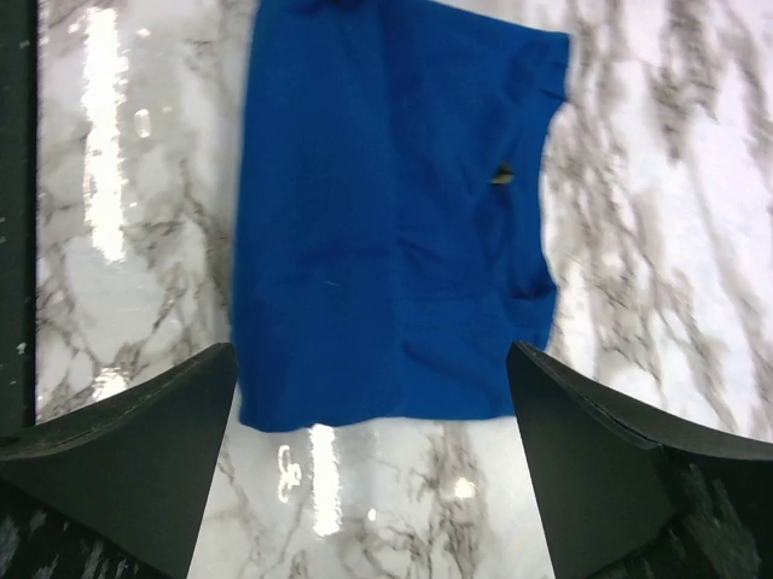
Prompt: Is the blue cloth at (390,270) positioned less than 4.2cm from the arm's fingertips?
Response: no

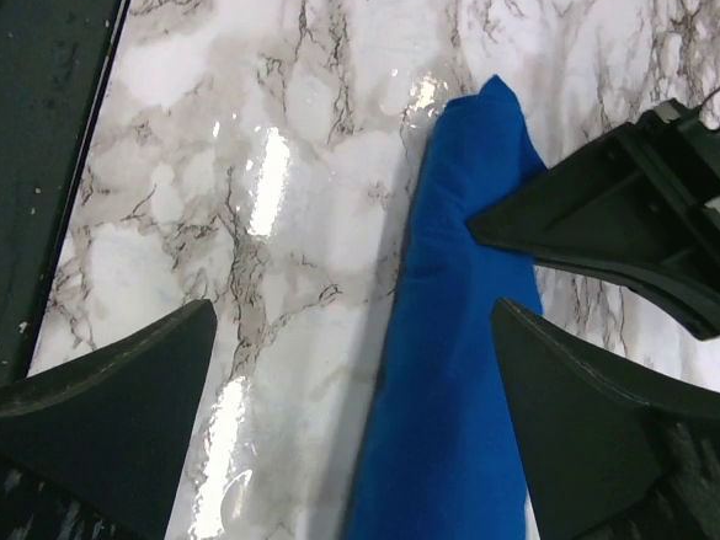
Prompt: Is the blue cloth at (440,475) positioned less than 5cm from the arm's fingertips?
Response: no

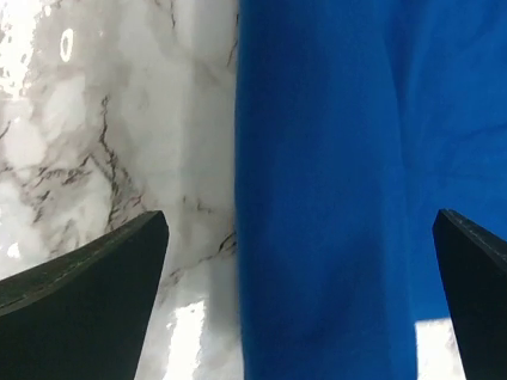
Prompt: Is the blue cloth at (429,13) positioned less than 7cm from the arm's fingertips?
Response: no

